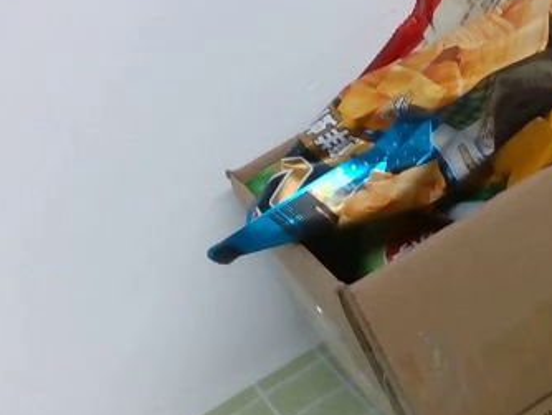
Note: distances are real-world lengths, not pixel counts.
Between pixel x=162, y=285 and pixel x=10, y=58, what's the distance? 0.179 m
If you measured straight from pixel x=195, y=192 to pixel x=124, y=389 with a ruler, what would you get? 0.149 m
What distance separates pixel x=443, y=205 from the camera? 0.537 m
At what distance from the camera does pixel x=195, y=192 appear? 0.664 m
